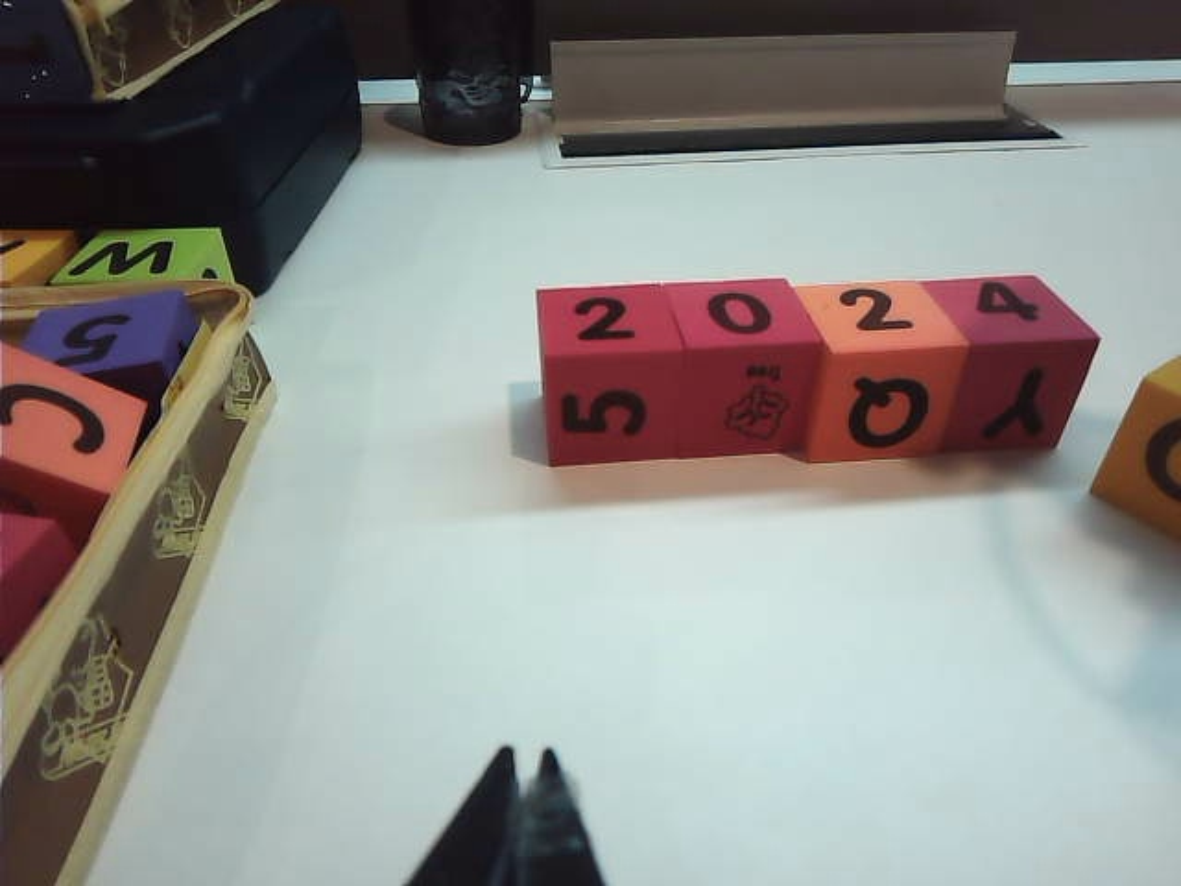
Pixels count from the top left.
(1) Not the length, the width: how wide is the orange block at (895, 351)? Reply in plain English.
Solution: The orange block at (895, 351) is roughly 2.1 inches across.
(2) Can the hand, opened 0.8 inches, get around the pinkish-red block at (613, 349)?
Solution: No
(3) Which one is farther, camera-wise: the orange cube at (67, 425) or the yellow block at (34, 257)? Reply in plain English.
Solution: Between the orange cube at (67, 425) and the yellow block at (34, 257), the greater distance from the camera belongs to the yellow block.
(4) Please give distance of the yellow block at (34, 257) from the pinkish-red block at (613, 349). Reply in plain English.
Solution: The vector from the yellow block at (34, 257) to the pinkish-red block at (613, 349) has a length of 9.8 inches.
